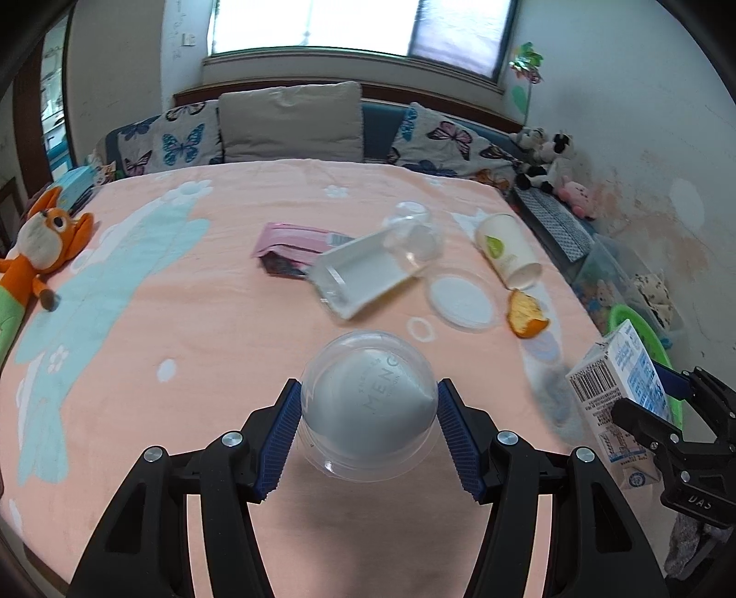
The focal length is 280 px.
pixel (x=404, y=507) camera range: 15.5 cm
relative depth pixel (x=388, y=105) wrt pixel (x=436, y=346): 76.2 cm
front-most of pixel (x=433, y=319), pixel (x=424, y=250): Pixel (x=433, y=319)
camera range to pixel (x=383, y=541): 13.8 cm
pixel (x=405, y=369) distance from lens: 10.4 cm
